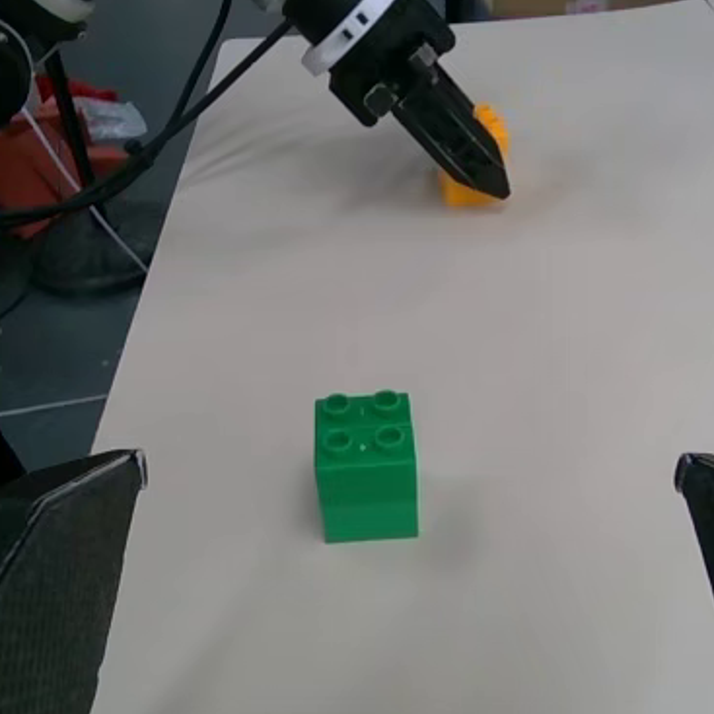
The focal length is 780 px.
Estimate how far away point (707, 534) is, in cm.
9.4
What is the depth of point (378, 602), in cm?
22.6
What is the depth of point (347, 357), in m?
0.31
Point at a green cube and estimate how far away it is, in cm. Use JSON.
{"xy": [366, 465], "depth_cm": 22.0}
